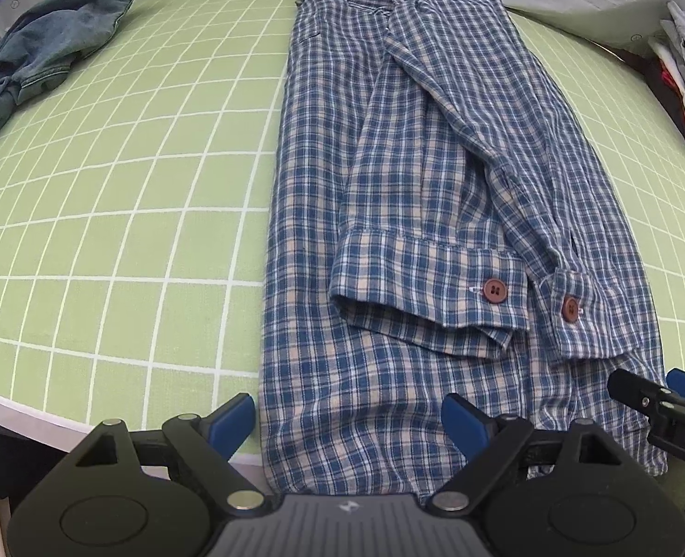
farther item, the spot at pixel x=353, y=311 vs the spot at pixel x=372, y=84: The spot at pixel x=372, y=84.
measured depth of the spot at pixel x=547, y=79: 26.9cm.
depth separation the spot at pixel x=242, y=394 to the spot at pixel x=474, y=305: 3.3cm.
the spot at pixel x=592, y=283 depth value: 16.1cm.
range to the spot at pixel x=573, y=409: 15.8cm.
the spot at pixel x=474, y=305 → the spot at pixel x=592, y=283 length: 7.9cm.
